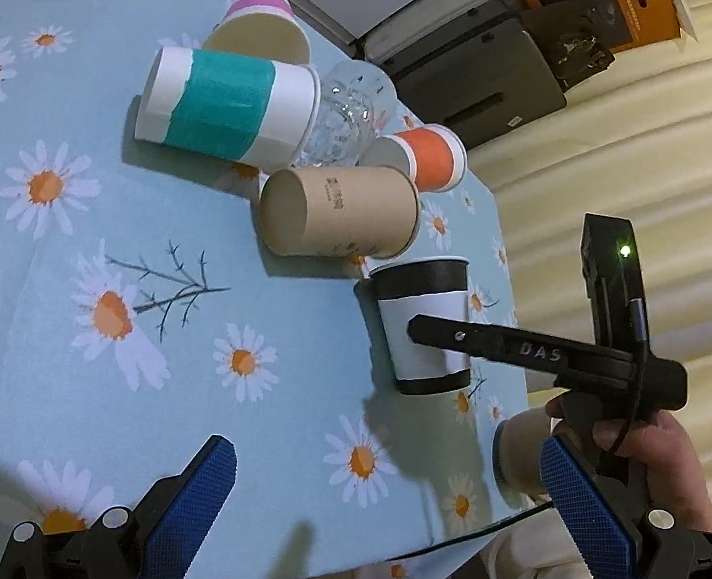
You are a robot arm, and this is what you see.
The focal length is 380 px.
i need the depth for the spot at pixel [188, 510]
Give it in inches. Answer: 3.0
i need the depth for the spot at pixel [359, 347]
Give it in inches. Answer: 10.4
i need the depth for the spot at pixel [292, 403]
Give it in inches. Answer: 8.2
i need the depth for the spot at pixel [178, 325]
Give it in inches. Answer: 6.8
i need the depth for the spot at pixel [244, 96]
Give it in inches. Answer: 6.8
